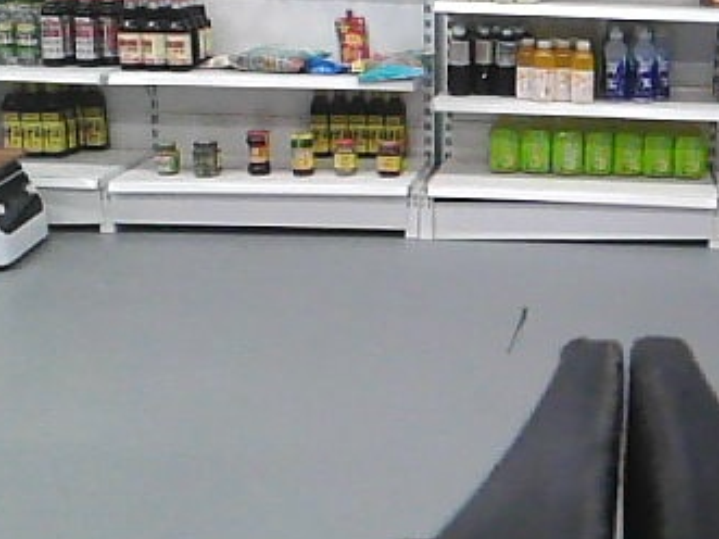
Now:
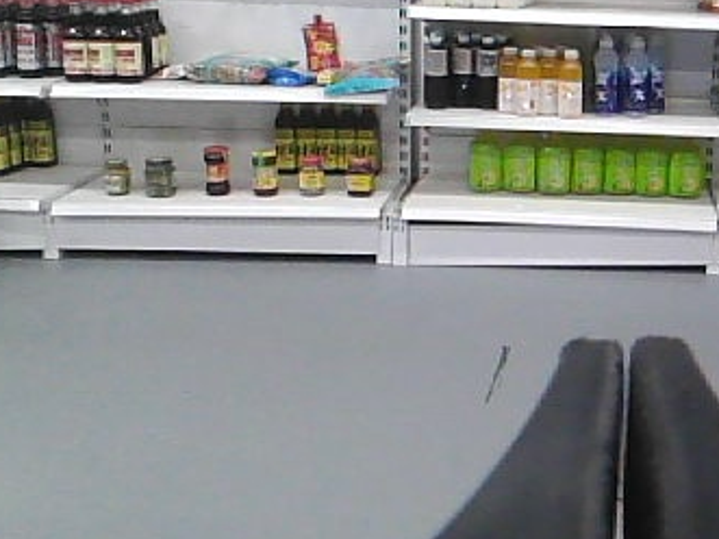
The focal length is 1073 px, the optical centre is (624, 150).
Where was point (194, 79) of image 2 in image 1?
[237, 68]
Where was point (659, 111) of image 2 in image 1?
[664, 98]
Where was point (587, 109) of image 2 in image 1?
[598, 96]
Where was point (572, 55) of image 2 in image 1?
[584, 46]
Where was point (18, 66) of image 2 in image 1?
[77, 56]
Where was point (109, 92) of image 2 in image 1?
[161, 79]
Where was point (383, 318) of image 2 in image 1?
[413, 284]
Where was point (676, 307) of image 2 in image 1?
[680, 277]
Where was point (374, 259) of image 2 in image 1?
[403, 234]
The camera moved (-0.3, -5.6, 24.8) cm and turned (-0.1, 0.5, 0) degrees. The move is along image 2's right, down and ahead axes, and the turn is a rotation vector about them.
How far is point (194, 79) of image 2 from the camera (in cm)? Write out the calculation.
In image 1: (237, 68)
Lens distortion: small
Without the rotation = (237, 68) rotated by (0.1, -0.5, 0) degrees = (226, 66)
Parallax in x = 226 − 194 = 32 px
Pixels from centre = 226 − 624 = -398 px
Depth = (focal length × move right − pixels from centre × move ahead) / parallax = (1073 × (-0.3) − (-398) × 24.8) / 32 = (-321.9 − (-9870.4)) / 32 = 9548.5 / 32 = 298.4 cm
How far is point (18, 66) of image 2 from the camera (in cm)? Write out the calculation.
In image 1: (77, 56)
Lens distortion: too large to triangulate
Depth by eye ≈ 291.6 cm
